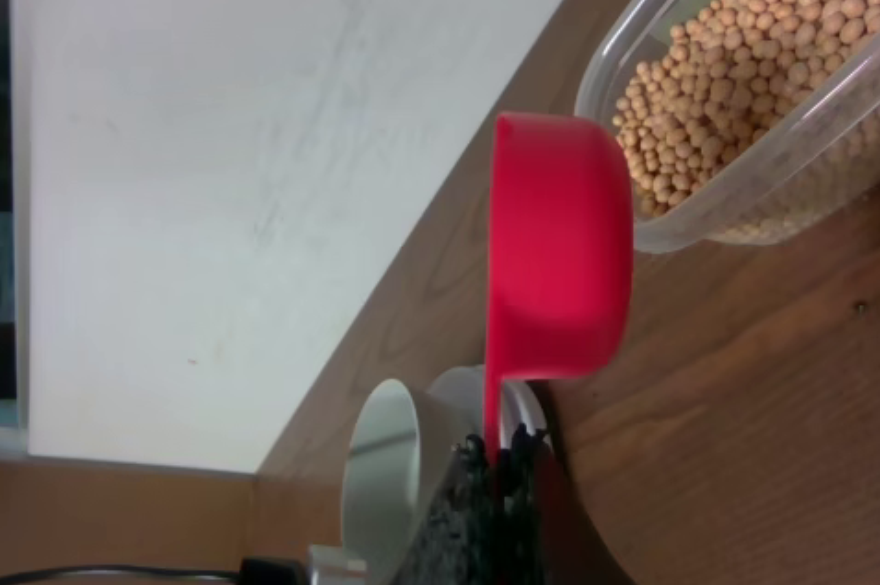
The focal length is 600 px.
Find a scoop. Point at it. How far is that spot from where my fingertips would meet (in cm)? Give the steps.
Where the fingertips would meet: pixel (482, 499), depth ≈ 9.5 cm
Scoop: pixel (560, 206), depth ≈ 10.0 cm
Ahead = object depth − fingertip depth = 10.0 − 9.5 = 0.5 cm
Right of the fingertips ≈ 1.3 cm
Down from the fingertips ≈ -4.7 cm
Total distance = √(ahead² + right² + down²) = √(0.5² + 1.3² + (-4.7)²) = 4.9 cm
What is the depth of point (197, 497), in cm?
103.6
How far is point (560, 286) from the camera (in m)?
0.100
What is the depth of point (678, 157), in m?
0.240
